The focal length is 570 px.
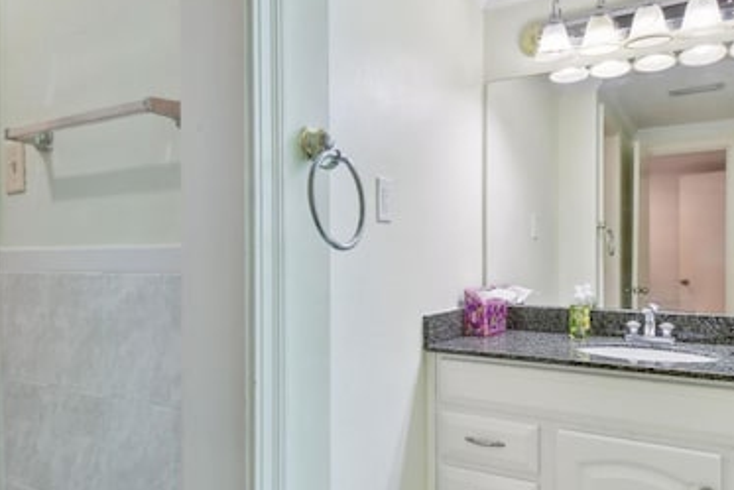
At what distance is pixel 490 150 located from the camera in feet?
7.46

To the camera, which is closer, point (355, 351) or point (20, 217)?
point (20, 217)

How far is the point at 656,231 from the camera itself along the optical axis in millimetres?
2088

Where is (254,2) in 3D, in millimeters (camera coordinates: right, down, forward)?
(-132, -282, 692)

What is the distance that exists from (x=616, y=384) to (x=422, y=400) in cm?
59

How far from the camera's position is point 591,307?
2099mm

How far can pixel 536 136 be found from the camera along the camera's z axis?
2281 millimetres

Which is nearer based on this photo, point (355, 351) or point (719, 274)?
point (355, 351)

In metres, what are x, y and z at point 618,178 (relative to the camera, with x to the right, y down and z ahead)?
(0.96, -0.25, 2.18)

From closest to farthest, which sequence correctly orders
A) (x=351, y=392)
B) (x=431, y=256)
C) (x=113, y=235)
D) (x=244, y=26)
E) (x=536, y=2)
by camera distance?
(x=244, y=26), (x=113, y=235), (x=351, y=392), (x=431, y=256), (x=536, y=2)

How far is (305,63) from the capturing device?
0.75 m

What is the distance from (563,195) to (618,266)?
0.35 meters

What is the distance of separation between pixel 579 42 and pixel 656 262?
2.80ft

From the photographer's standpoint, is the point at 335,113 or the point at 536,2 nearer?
the point at 335,113

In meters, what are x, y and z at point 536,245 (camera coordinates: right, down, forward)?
(0.67, 0.01, 2.25)

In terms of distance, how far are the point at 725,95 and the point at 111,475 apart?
7.04 feet

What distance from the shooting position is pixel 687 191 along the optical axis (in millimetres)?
2054

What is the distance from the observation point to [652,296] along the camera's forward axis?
2.04 m

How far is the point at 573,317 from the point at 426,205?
72 cm

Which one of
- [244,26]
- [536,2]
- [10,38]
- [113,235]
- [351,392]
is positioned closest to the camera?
[244,26]

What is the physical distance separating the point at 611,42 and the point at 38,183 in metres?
1.88

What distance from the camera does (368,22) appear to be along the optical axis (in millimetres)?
1594

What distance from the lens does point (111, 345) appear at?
1.00 metres
